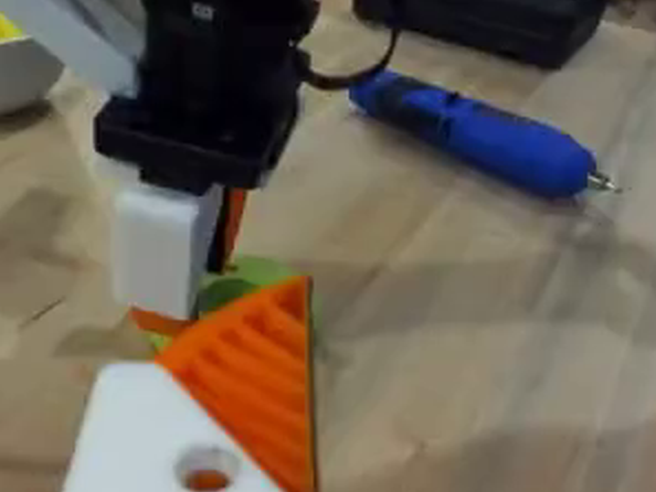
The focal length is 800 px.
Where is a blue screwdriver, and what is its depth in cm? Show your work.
Position in the image: (506, 144)
Opposite edges: (474, 164), (496, 108)
Size in pixels = sqrt((496 - 474)**2 + (164 - 108)**2) = 60 px
Physical size ~ 4.3 cm
Depth = focal length * physical size / size in pixels = 800 * 4.3 / 60 = 57.3 cm
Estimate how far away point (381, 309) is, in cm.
45.9
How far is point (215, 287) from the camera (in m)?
0.434
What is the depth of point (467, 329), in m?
0.451
